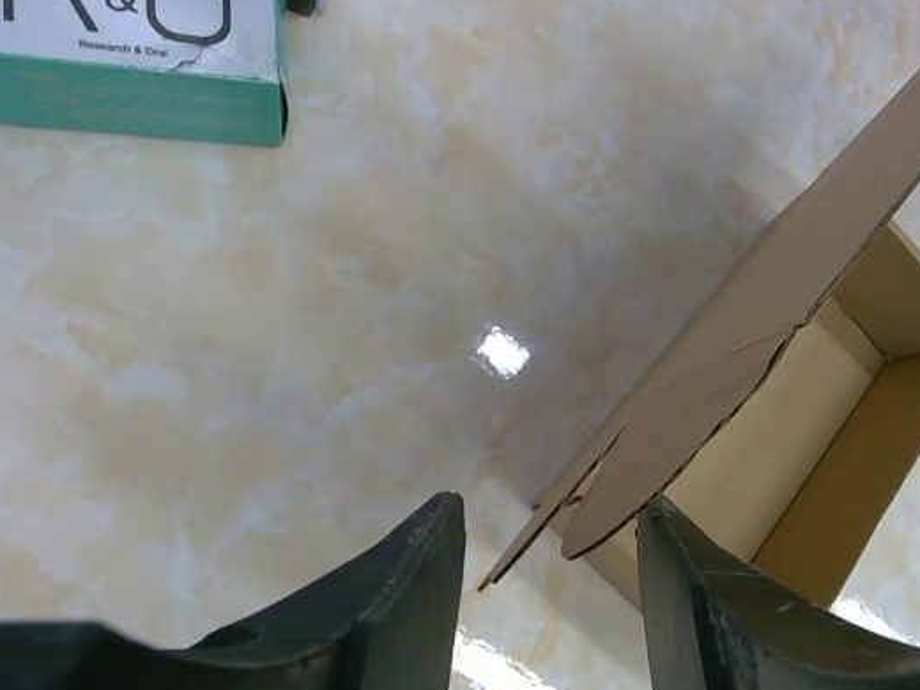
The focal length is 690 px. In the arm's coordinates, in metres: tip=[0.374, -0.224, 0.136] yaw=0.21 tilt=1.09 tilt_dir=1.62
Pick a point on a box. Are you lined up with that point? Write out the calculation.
Box: pixel (183, 66)
Going straight down, the gripper lands at: (458, 530)
Offset right in the picture ~ -0.098 m
Offset up in the picture ~ 0.139 m
Picture right, in the arm's axes = (cos(yaw), sin(yaw)) = (cos(0.21), sin(0.21)) = (0.978, 0.208)
Picture up, in the arm's axes = (-sin(yaw), cos(yaw)) = (-0.208, 0.978)
Move = offset right * picture right + offset up * picture up = -0.098 * (0.978, 0.208) + 0.139 * (-0.208, 0.978) = (-0.125, 0.116) m
Target = tip + move = (0.374, -0.224) + (-0.125, 0.116) = (0.249, -0.108) m
Length of the move = sqrt((-0.125)**2 + 0.116**2) = 0.171 m
Lined up (within 0.02 m)? 0.171 >= 0.02, so no
